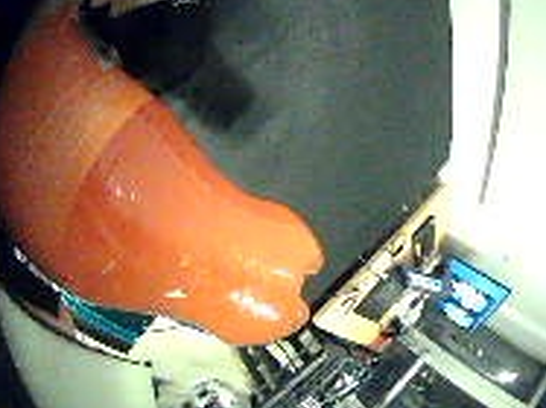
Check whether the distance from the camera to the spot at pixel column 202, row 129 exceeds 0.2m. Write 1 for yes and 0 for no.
1
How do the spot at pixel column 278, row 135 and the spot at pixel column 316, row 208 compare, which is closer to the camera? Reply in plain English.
Of the spot at pixel column 278, row 135 and the spot at pixel column 316, row 208, nearest the camera position is the spot at pixel column 278, row 135.
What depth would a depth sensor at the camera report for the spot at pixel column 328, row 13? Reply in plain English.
From the lens, the spot at pixel column 328, row 13 is about 0.28m away.
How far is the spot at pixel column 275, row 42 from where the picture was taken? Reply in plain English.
The scene depth at the spot at pixel column 275, row 42 is 0.28m.
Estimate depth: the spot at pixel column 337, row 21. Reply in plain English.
The spot at pixel column 337, row 21 appears at a camera distance of 0.29m.
